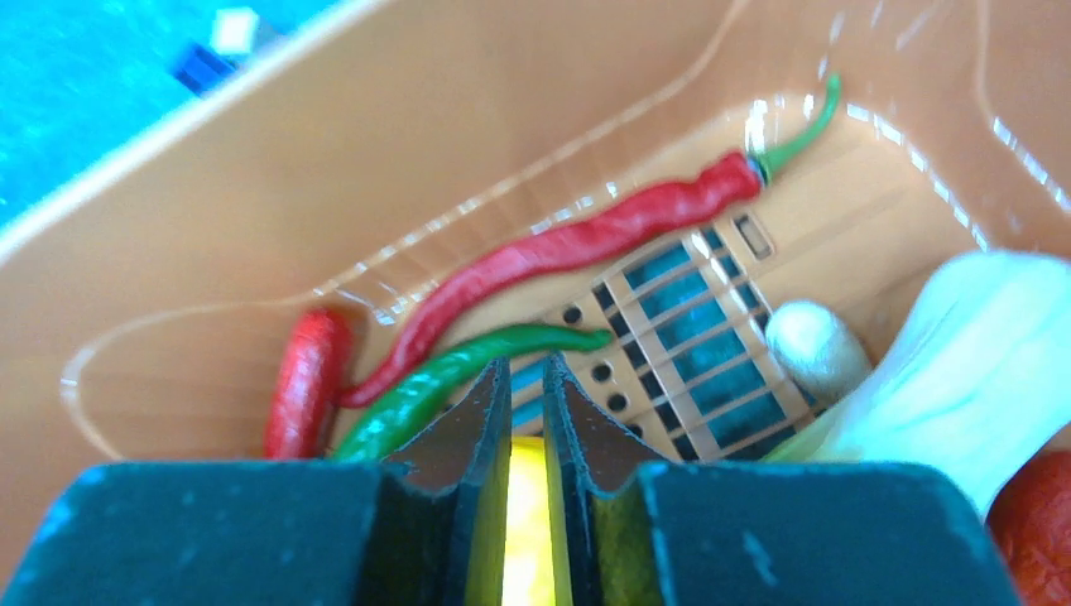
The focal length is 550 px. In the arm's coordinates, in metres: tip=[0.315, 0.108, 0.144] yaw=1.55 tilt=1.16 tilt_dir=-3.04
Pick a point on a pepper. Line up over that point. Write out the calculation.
Pepper: pixel (403, 410)
Spot straight below the gripper: (595, 401)
Error right in the image ≈ -0.079 m
Error up in the image ≈ -0.006 m
Image right, in the arm's axes = (cos(yaw), sin(yaw)) = (cos(1.55), sin(1.55)) = (0.021, 1.000)
Image up, in the arm's axes = (-sin(yaw), cos(yaw)) = (-1.000, 0.021)
Move = error right * image right + error up * image up = -0.079 * (0.021, 1.000) + (-0.006) * (-1.000, 0.021) = (0.004, -0.079) m
New position = tip + move = (0.315, 0.108) + (0.004, -0.079) = (0.319, 0.029) m
Distance to move = sqrt(0.004^2 + (-0.079)^2) = 0.079 m
Lined up before the move (within 0.02 m)? 0.079 >= 0.02, so no
